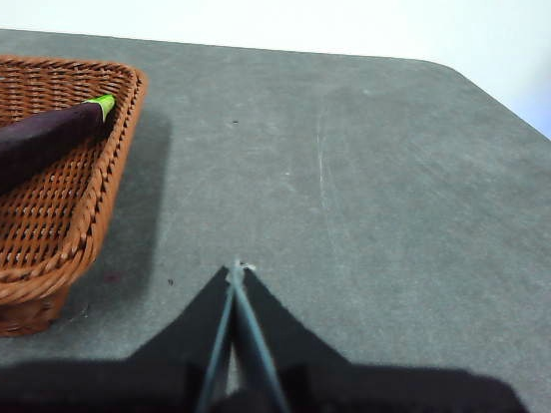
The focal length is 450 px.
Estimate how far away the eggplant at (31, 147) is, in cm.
33.5
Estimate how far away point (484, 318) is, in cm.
28.6
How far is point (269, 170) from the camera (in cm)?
40.8
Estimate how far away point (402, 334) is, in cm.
26.8
